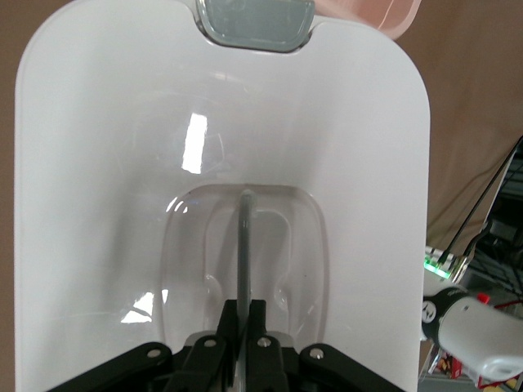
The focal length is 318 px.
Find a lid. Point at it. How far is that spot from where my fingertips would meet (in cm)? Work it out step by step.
Where the fingertips would meet: at (244, 319), depth ≈ 16.4 cm
Lid: at (90, 204), depth ≈ 17.2 cm
Forward = object depth - fingertip depth = 17.2 - 16.4 = 0.8 cm
Right of the fingertips ≈ -8.4 cm
Down from the fingertips ≈ -5.9 cm
Distance = sqrt(forward^2 + right^2 + down^2) = sqrt(0.8^2 + (-8.4)^2 + (-5.9)^2) = 10.3 cm
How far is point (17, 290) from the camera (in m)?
0.161
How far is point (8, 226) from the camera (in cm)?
41.9
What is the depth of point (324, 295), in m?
0.203
